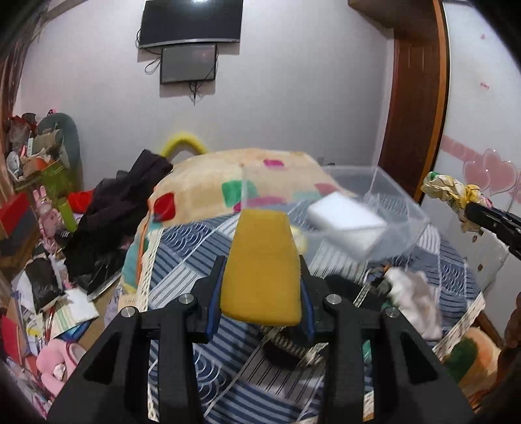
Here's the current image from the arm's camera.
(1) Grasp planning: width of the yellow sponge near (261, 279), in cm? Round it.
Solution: 4
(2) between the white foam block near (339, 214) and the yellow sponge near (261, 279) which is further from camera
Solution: white foam block
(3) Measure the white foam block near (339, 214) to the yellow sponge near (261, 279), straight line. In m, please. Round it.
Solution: 0.23
